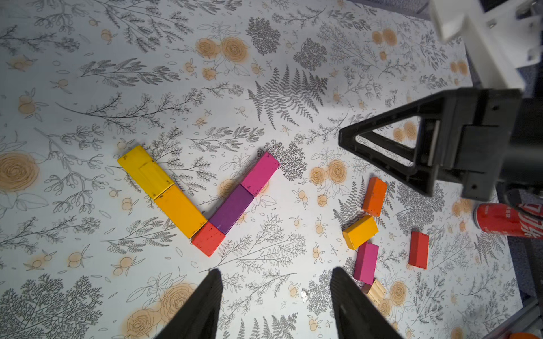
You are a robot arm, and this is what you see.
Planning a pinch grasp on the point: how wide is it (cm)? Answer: 3.1 centimetres
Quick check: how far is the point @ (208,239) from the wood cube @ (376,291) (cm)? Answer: 28.4 centimetres
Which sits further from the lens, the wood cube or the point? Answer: the wood cube
